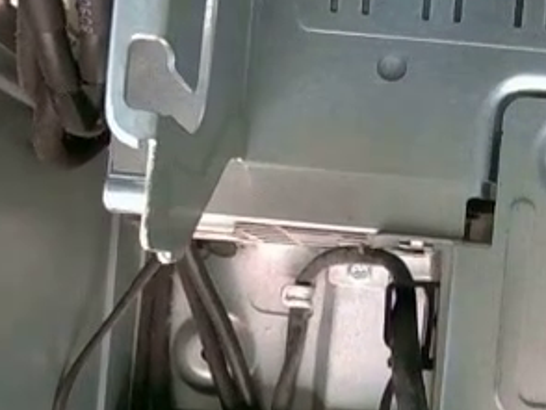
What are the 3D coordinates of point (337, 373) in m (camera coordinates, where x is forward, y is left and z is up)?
(0.243, -0.022, -0.057)

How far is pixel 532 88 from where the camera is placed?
0.15m

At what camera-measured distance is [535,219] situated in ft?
0.48

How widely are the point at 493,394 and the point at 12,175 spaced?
115 mm

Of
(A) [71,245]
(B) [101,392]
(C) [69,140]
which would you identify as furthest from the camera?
(B) [101,392]

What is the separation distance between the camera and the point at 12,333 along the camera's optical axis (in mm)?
175

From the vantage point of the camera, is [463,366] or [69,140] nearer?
[463,366]

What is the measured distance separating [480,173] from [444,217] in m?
0.01

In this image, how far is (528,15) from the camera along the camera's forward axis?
151 millimetres

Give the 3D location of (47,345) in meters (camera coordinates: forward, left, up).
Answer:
(0.194, 0.058, -0.037)

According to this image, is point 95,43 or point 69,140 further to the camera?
point 69,140

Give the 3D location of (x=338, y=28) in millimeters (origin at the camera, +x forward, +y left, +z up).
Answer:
(156, -14, 36)

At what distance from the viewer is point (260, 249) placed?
0.25 meters

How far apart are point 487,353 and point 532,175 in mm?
38

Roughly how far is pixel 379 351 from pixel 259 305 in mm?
44

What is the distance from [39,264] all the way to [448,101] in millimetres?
106

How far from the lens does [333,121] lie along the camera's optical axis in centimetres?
15.4

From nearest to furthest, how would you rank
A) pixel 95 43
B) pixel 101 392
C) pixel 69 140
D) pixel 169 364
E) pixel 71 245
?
pixel 95 43
pixel 69 140
pixel 71 245
pixel 101 392
pixel 169 364

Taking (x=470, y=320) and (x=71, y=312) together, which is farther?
(x=71, y=312)

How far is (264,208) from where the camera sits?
0.16 metres

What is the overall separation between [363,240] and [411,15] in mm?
57

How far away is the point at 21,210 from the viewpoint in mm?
177

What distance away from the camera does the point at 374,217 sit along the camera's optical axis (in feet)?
0.50
